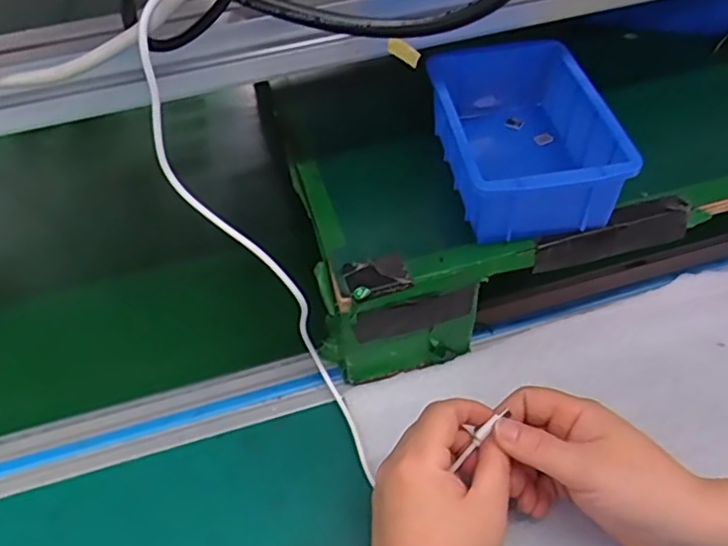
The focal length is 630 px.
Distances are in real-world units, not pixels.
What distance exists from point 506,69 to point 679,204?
15.1 centimetres

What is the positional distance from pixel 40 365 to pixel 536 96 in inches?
17.38

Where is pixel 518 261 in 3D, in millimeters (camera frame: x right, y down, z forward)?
(96, -7, 395)

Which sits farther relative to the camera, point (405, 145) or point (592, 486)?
point (405, 145)

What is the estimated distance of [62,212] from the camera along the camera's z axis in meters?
0.62

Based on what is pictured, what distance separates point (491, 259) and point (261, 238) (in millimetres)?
260

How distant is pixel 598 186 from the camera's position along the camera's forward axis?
1.169 feet

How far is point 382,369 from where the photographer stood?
451 mm

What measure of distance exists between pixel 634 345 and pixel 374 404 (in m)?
0.19

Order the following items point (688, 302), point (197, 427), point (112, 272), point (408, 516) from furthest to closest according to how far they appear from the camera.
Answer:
1. point (112, 272)
2. point (688, 302)
3. point (197, 427)
4. point (408, 516)

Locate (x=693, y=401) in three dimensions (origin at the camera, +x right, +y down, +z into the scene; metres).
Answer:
(0.223, 0.087, 0.429)

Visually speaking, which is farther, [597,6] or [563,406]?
[597,6]

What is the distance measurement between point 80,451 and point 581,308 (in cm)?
37.8

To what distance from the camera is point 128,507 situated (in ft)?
1.31

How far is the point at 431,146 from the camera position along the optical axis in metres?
0.47

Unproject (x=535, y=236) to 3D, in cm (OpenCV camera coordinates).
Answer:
(10.8, -2.3, 40.0)

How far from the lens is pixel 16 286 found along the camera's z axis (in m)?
0.57

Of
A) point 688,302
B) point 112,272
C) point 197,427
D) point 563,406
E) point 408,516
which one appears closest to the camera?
point 408,516

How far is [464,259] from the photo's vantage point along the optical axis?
38.6 centimetres

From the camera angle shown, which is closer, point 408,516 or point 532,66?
point 408,516

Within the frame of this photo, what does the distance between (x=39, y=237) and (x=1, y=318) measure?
0.10 m

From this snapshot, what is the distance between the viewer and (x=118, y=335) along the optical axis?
0.52 metres

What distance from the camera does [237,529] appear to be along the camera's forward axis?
0.39m
